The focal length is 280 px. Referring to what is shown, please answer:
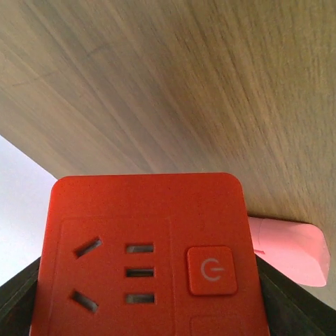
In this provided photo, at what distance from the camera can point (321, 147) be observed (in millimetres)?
93

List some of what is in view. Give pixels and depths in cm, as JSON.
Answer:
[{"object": "red outlet cube", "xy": [146, 259], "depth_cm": 6.9}]

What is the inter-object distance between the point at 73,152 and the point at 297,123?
5.40 inches

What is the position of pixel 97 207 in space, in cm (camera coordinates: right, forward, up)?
(-1.9, 7.4, -1.1)

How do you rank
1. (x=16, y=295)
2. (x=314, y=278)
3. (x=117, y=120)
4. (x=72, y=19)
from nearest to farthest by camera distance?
1. (x=16, y=295)
2. (x=72, y=19)
3. (x=117, y=120)
4. (x=314, y=278)

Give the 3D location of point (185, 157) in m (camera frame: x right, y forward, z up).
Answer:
(0.008, 0.130, 0.005)

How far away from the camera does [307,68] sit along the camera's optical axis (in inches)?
2.83

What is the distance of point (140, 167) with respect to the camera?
6.21 inches

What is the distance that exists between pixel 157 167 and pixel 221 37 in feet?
0.282

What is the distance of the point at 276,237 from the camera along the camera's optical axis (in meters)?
0.137

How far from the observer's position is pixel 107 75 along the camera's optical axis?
0.335 ft

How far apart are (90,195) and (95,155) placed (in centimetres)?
9.7

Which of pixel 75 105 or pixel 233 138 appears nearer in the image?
pixel 233 138

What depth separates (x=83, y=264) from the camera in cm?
6.8

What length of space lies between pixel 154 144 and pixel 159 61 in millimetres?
49

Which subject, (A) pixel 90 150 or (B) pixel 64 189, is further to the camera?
(A) pixel 90 150

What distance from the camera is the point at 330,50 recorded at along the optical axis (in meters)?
0.066

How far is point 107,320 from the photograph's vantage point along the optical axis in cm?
6.3
